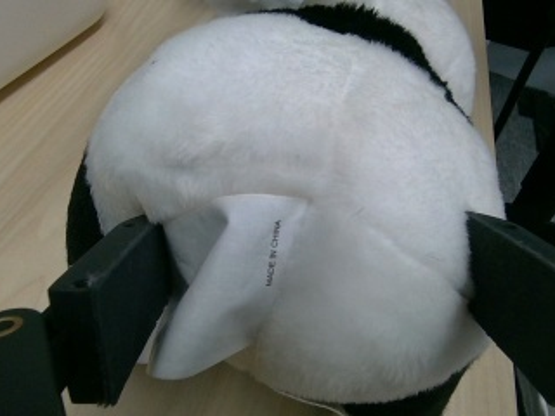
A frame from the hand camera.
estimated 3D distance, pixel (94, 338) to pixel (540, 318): 3.1 inches.
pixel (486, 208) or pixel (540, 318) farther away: Pixel (486, 208).
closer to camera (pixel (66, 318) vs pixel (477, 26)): Pixel (66, 318).
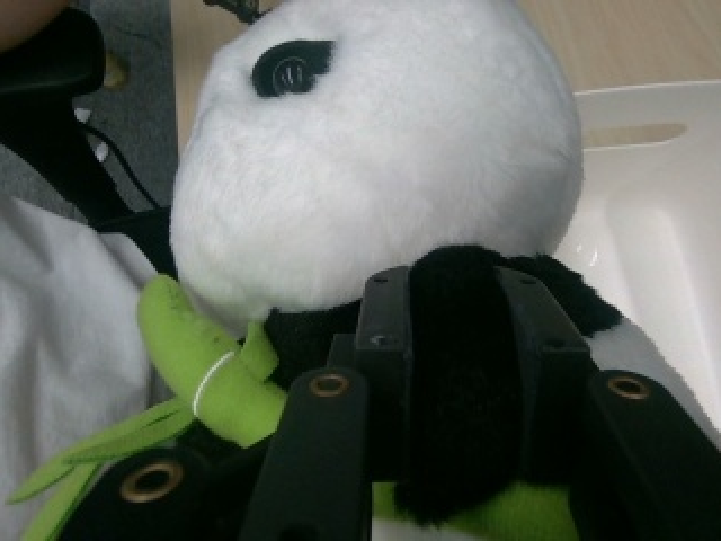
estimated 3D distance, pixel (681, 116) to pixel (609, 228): 4.8 inches.
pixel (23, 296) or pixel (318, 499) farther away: Pixel (23, 296).
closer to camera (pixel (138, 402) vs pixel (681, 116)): Pixel (681, 116).
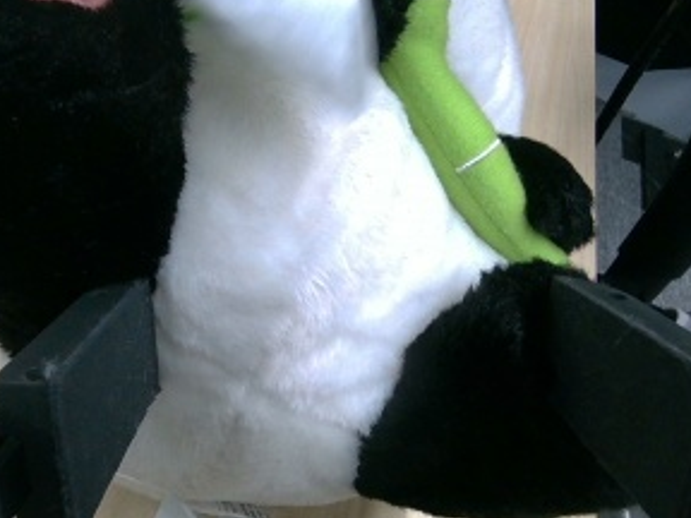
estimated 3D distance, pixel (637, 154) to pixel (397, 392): 58.9 inches.
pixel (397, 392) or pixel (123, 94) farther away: Pixel (397, 392).
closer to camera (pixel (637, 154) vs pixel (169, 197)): Pixel (169, 197).
